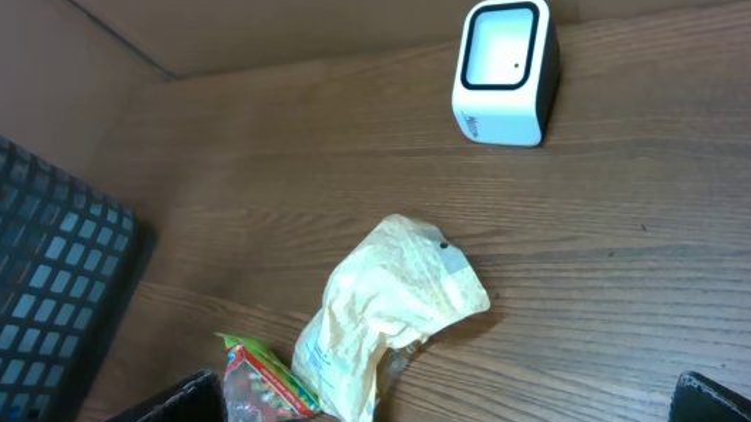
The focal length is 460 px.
Forward gap along the gripper's axis between gripper tips and the packet located at (402, 287) (m)? No need to be exact.
0.27 m
Is the packet located at (402, 287) leftward or rightward of the gripper?
left
